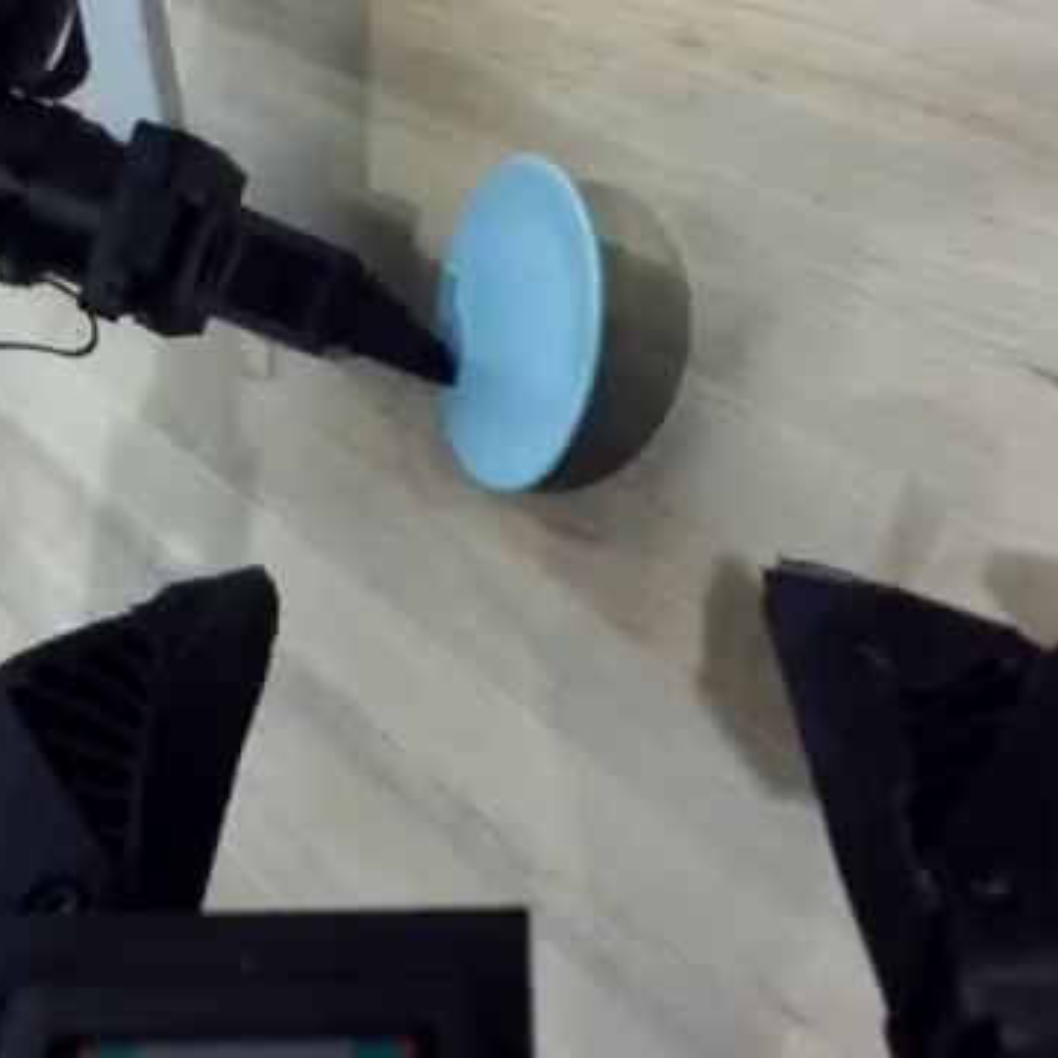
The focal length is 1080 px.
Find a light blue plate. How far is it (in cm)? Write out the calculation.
Position in the image: (521, 268)
Endpoints: (520, 160), (520, 489)
Span in pixels = 489 - 160 = 329 px
Real span ≈ 11.3 cm
Depth = focal length × real span / span in pixels = 1080 × 11.3 / 329 = 37.1 cm
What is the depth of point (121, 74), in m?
0.36
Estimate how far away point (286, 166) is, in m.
0.47
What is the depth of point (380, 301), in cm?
37.7
